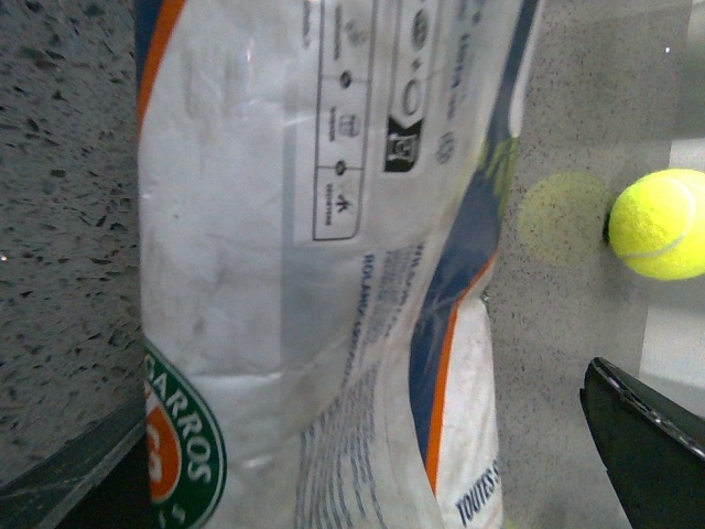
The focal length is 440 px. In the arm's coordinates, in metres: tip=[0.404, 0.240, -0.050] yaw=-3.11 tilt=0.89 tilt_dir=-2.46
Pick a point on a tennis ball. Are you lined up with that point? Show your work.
Tennis ball: at (657, 217)
Where the gripper would land if it went straight down: (387, 368)
Offset right in the image ≈ 0.222 m
Offset up in the image ≈ 0.050 m
Image right, in the arm's axes = (cos(yaw), sin(yaw)) = (cos(-3.11), sin(-3.11)) = (-1.000, -0.032)
Image up, in the arm's axes = (-sin(yaw), cos(yaw)) = (0.032, -1.000)
Move = offset right × image right + offset up × image up = 0.222 × (-1.000, -0.032) + 0.050 × (0.032, -1.000) = (-0.220, -0.057) m
New position = tip + move = (0.404, 0.240) + (-0.220, -0.057) = (0.184, 0.183) m
Length of the move = √((-0.220)² + (-0.057)²) = 0.227 m
Lined up (within 0.02 m)? 0.227 ≥ 0.02, so no
